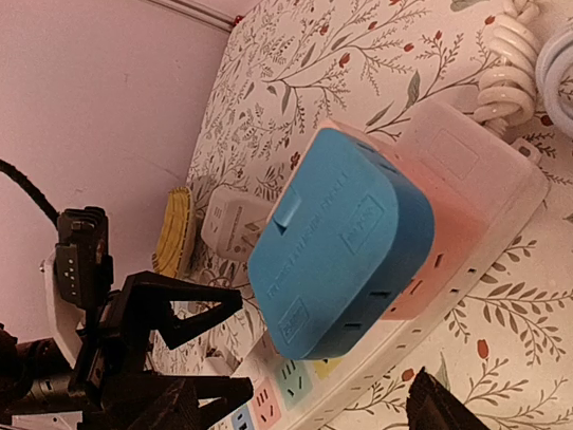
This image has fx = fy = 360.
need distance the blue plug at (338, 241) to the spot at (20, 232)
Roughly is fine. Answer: ~0.71 meters
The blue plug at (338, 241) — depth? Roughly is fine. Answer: ~0.09 meters
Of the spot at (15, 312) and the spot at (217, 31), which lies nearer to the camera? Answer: the spot at (15, 312)
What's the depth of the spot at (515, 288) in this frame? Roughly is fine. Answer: ~0.14 meters
